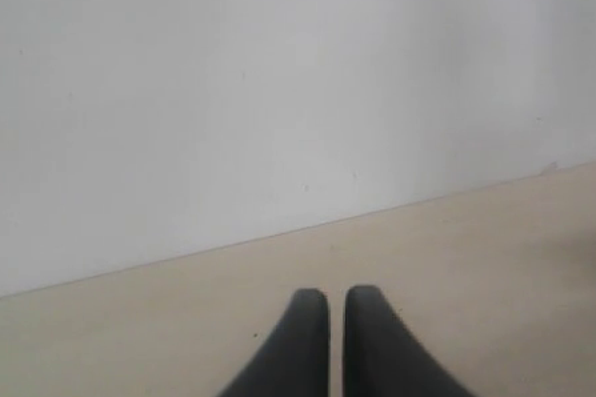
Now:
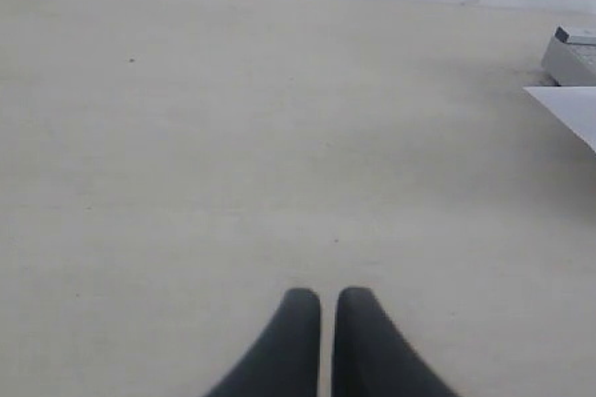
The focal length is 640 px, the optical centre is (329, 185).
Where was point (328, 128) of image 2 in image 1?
[449, 351]
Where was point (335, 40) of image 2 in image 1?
[430, 247]
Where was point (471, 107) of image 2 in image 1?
[584, 287]
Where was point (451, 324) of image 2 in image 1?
out of view
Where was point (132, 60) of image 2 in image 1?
[254, 324]
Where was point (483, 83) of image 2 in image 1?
[588, 255]
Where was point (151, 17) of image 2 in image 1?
[261, 273]
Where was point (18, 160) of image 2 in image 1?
out of view
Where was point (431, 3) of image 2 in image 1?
[511, 179]
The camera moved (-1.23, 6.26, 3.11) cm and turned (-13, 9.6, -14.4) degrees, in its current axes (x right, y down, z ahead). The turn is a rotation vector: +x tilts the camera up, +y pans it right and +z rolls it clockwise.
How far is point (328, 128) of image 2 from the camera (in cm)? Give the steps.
Match in image 1: (449, 351)
Lens distortion: small
Without the rotation = (449, 351) rotated by (13, -9.6, 14.4) degrees = (314, 212)
Disparity in y = 212 - 128 = 84 px
Pixels from centre = 212 - 185 = 27 px
Depth = (focal length * move down - pixels from centre * move ahead) / disparity = (640 * 6.26 - 27 * 3.11) / 84 = (4006.4 - 83.97) / 84 = 3922.43 / 84 = 46.7 cm
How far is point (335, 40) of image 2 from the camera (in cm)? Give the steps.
Match in image 1: (430, 247)
Lens distortion: small
Without the rotation = (430, 247) rotated by (13, -9.6, 14.4) degrees = (322, 112)
Disparity in y = 112 - 40 = 72 px
Pixels from centre = 112 - 185 = -73 px
Depth = (focal length * move down - pixels from centre * move ahead) / disparity = (640 * 6.26 - (-73) * 3.11) / 72 = (4006.4 - (-227.03)) / 72 = 4233.43 / 72 = 58.8 cm
